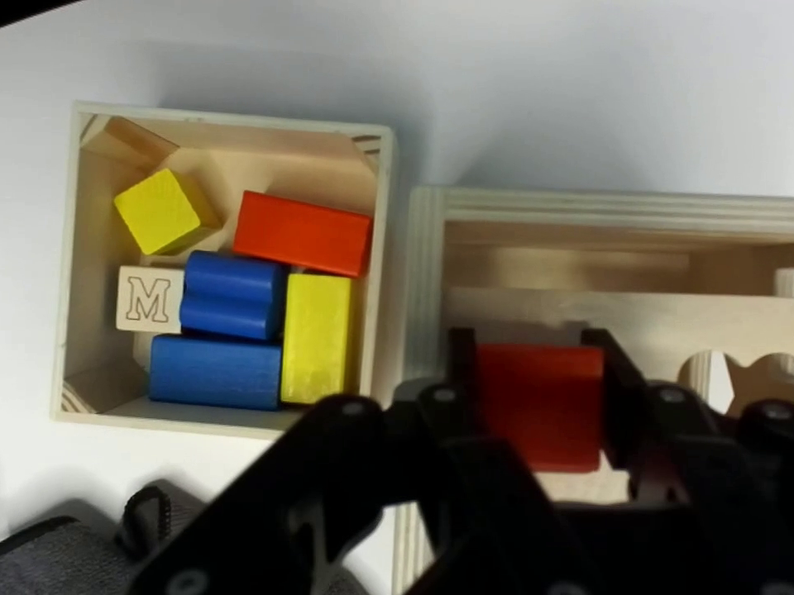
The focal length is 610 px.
Input: In this picture, how far from the camera is the red block at (303, 233)?
A: 278 millimeters B: 2549 millimeters C: 581 millimeters D: 1217 millimeters
Output: A
Input: What is the true 3D distance from the letter block at (150, 299) to the brown box at (226, 121)?
A: 57 millimeters B: 92 millimeters
Output: B
Input: Quick one: is the letter block at (150, 299) under 42 millimeters wide?
A: Yes B: No
Output: A
Input: Give me the depth of the brown box.
A: 399 millimeters B: 249 millimeters C: 639 millimeters D: 1024 millimeters
Output: B
